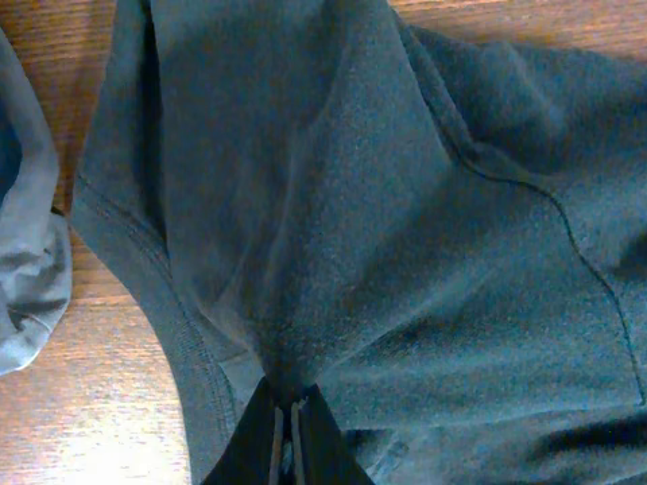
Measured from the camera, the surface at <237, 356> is 16.4 centimeters away.
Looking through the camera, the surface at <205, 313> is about 16.2 centimeters away.
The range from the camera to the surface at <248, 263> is 15.4 centimeters.
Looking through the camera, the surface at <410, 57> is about 15.8 centimeters away.
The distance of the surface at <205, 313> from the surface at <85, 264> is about 6.4 centimeters.
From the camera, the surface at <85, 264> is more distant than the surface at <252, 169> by 2.6 centimeters.
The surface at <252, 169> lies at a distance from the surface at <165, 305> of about 6.6 centimeters.
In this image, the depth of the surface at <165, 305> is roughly 17.2 centimeters.
